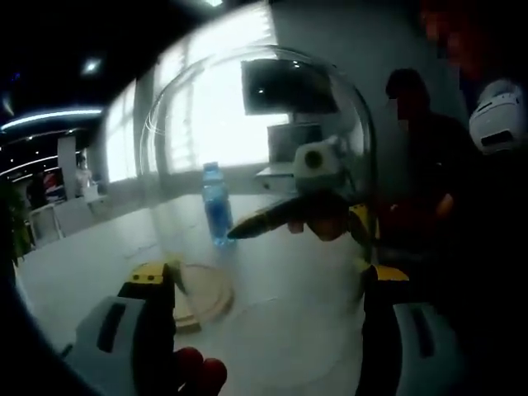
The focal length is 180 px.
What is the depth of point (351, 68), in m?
0.87
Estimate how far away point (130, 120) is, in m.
2.05
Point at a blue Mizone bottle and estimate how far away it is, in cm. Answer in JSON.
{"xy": [216, 206], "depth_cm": 40.1}
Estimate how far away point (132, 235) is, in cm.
52.2
